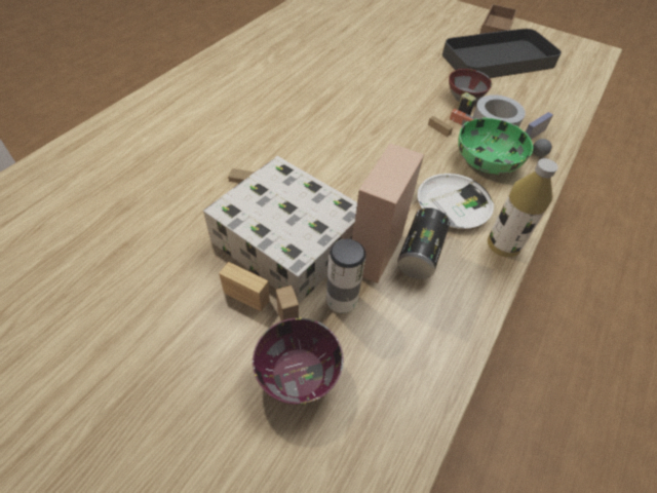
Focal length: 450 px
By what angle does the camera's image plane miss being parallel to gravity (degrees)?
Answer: 51
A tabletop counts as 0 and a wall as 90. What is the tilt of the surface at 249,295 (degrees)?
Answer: 89
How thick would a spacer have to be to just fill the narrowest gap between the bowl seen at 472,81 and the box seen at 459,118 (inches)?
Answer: 2.0
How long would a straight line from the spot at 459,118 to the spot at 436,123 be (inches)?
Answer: 2.5
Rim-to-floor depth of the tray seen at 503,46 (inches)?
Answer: 1.4
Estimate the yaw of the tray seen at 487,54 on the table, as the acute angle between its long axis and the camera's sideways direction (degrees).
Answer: 18
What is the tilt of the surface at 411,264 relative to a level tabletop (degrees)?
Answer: 90
